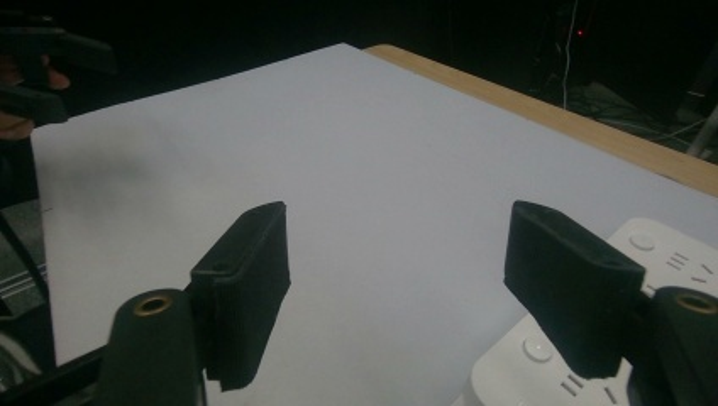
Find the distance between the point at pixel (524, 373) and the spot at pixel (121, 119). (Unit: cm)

54.1 cm

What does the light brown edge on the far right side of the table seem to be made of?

It seems to be made of wood or a wood-look material.

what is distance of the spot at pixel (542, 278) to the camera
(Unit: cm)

8.4 cm

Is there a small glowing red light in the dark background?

Yes, there is.

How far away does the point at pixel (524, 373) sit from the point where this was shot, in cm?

19.0 cm

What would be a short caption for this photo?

Open black gripper over a white tabletop

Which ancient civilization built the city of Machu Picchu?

The Inca civilization built Machu Picchu.

